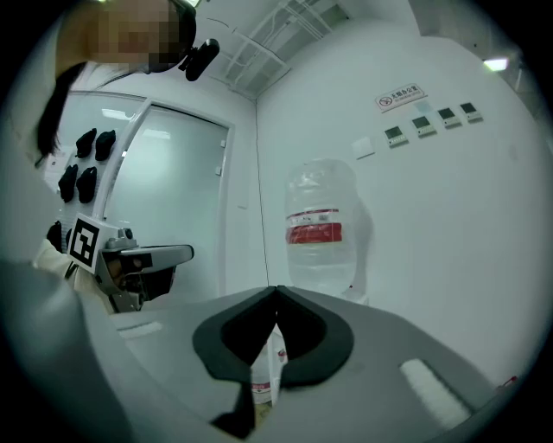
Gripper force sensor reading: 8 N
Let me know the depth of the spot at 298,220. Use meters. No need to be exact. ~0.43 m
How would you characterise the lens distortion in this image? The image has strong fisheye distortion, with curved lines and darkened corners.
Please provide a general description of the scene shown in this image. The image shows an indoor room with pale walls, a frosted door and a large transparent container with a label standing near the wall. The jaws of a gripper are visible in the foreground, and another device bearing a square printed marker is on the left. A person, whose face is obscured by pixelation, is partly visible at the upper left.
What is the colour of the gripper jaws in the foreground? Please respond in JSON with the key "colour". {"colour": "black"}
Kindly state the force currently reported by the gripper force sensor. The gripper force sensor reports 8 N.
